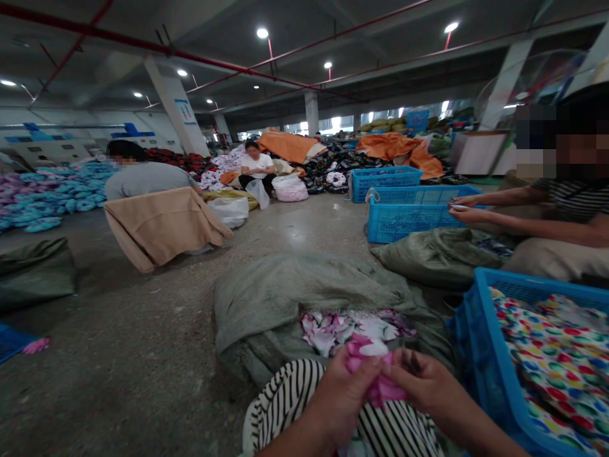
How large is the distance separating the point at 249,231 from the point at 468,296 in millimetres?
1548

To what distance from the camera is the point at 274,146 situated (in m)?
3.227

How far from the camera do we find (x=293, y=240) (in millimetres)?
1623

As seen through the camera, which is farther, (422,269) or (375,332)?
(422,269)

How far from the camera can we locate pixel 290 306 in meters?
0.765

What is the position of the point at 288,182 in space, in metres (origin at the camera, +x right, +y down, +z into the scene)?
(-0.214, -0.788, 2.473)

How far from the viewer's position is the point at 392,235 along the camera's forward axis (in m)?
1.458

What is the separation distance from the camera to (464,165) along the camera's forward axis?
8.523 feet

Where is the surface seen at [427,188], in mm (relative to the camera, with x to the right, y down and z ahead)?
(983, -424, 1581)

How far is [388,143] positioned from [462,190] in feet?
7.736

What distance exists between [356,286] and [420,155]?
3.339 metres

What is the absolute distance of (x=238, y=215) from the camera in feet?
5.977

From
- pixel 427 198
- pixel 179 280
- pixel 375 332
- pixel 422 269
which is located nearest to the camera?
pixel 375 332

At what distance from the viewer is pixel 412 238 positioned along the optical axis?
103.3cm

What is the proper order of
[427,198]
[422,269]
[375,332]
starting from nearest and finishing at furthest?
[375,332], [422,269], [427,198]

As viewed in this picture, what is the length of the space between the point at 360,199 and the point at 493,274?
1.879 meters

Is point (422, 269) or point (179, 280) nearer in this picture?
point (422, 269)

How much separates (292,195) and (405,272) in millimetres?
1734

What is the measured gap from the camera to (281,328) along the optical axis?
2.249ft

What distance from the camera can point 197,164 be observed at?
3.906 m

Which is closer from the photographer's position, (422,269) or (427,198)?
(422,269)

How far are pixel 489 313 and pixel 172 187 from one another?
1543mm

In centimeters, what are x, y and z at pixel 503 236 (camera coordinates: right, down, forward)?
(96.5, 5.1, 97.9)
